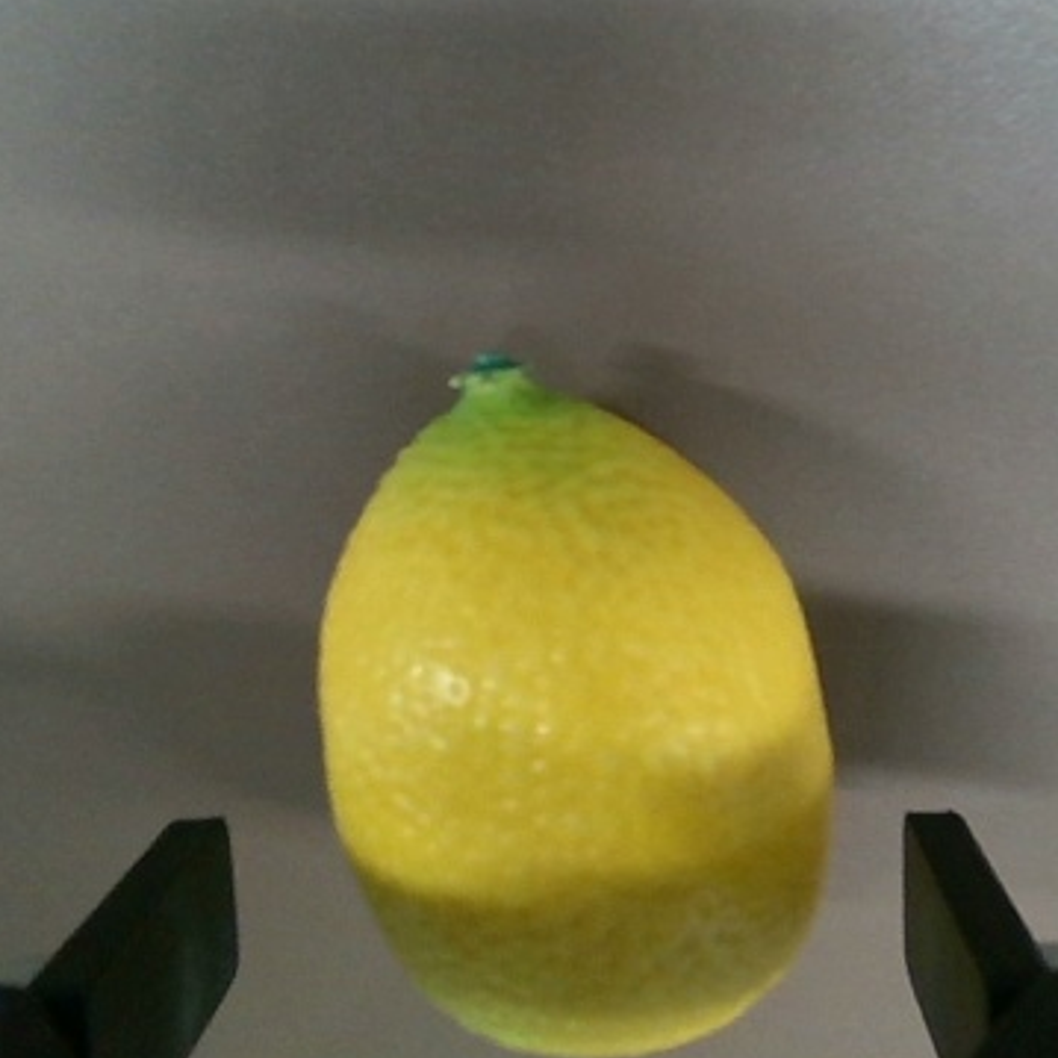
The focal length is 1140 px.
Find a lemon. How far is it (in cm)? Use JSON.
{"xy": [570, 705], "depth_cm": 11.7}
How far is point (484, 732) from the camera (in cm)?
11.7
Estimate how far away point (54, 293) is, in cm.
16.3
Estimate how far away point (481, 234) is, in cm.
15.6
